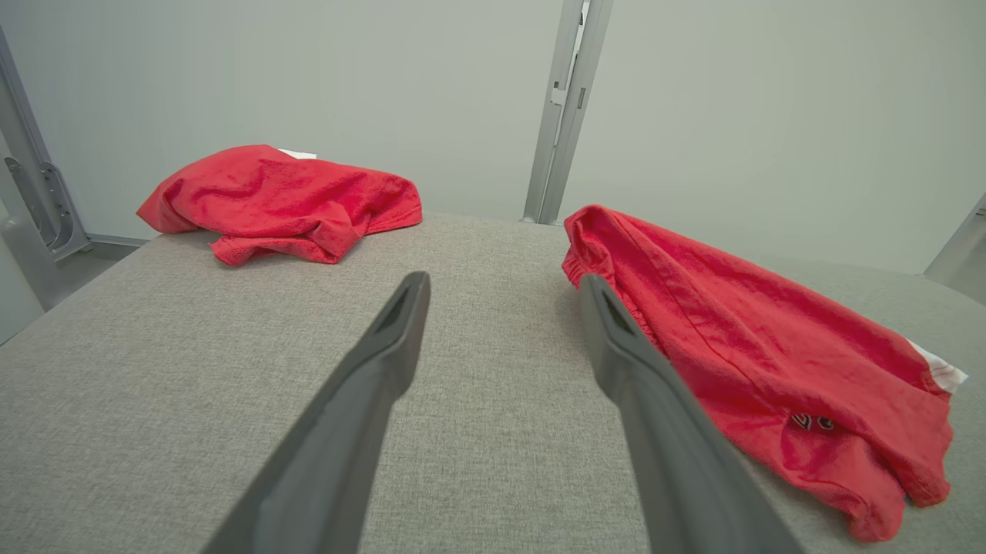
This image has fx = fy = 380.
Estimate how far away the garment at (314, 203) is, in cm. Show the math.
True span ≈ 27.2 cm
Edge pixels: (141, 206), (420, 202)
Span in the image = √((420 - 141)² + (206 - 202)²) = 279 px
Distance from the camera = focal length × true span / span in the image = 380 × 27.2 / 279 = 37.0 cm
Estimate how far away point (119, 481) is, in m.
0.167
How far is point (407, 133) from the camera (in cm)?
70.5
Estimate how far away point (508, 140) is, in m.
0.715
